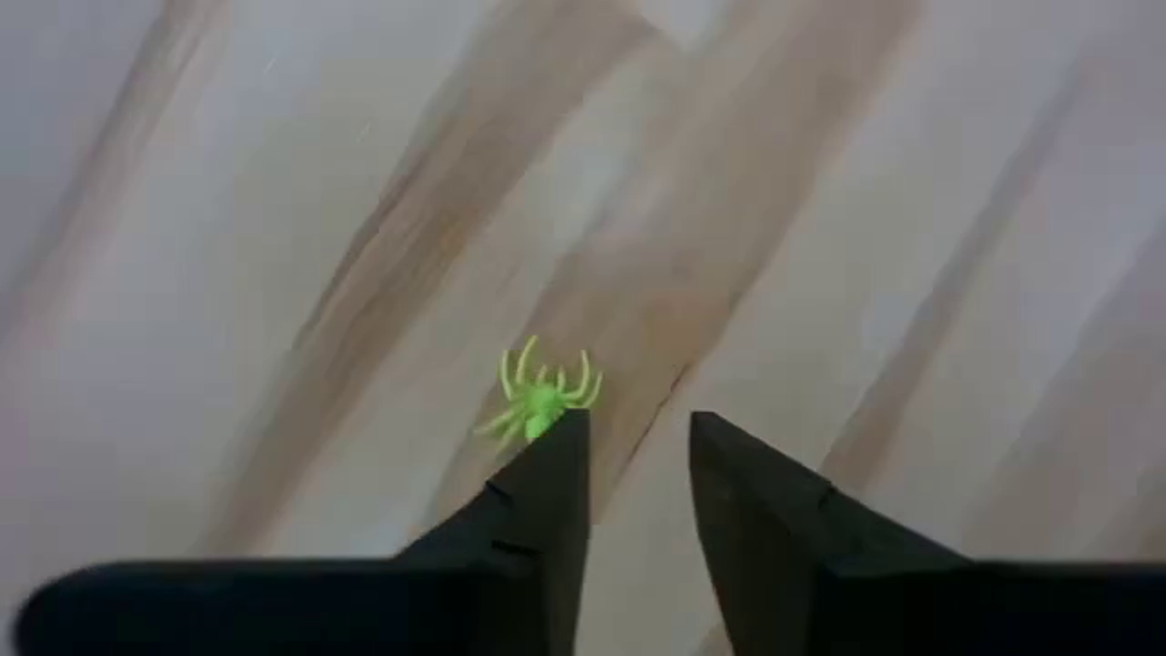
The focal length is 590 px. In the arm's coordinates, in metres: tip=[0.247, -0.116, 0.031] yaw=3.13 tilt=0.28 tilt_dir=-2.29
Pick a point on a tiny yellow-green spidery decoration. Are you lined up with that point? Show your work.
Tiny yellow-green spidery decoration: at (540, 399)
Going straight down, the gripper lands at: (600, 388)
Gap right in the picture ≈ -0.016 m
Gap up in the picture ≈ -0.002 m
Picture right, in the arm's axes = (cos(yaw), sin(yaw)) = (cos(3.13), sin(3.13)) = (-1.000, 0.012)
Picture up, in the arm's axes = (-sin(yaw), cos(yaw)) = (-0.012, -1.000)
Move = gap right × picture right + gap up × picture up = -0.016 × (-1.000, 0.012) + (-0.002) × (-0.012, -1.000) = (0.016, 0.002) m
New position = tip + move = (0.247, -0.116) + (0.016, 0.002) = (0.263, -0.114) m
Length of the move = √(0.016² + 0.002²) = 0.016 m
Lined up (within 0.02 m)? 0.016 < 0.02, so yes
